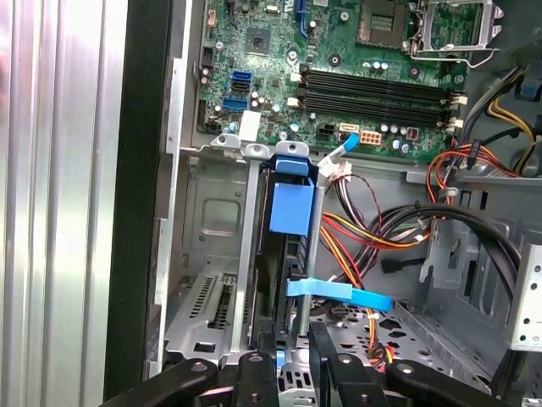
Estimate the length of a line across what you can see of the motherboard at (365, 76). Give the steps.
Real size ≈ 24.3 cm
Edges: (200, 63), (463, 85)
Apparent size = √((463 − 200)² + (85 − 63)²) = 264 px
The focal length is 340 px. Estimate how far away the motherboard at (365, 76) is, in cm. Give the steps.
Depth = focal length × real size / apparent size = 340 × 24.3 / 264 = 31.3 cm
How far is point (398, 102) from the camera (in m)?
0.310
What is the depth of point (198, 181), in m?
0.325
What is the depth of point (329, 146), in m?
0.314
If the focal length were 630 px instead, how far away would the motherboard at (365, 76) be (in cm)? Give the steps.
Depth = focal length × real size / apparent size = 630 × 24.3 / 264 = 58.0 cm
